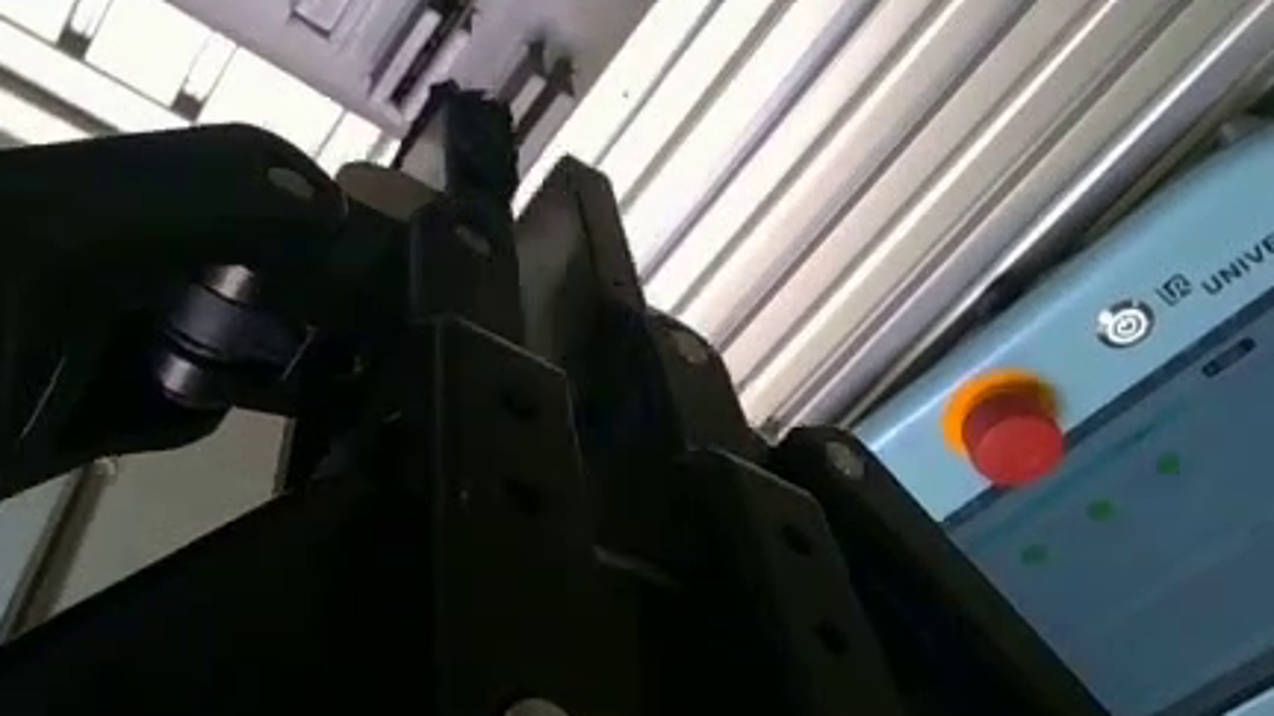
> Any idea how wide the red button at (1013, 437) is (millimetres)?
28 millimetres
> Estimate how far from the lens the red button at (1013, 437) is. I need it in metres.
0.367 metres
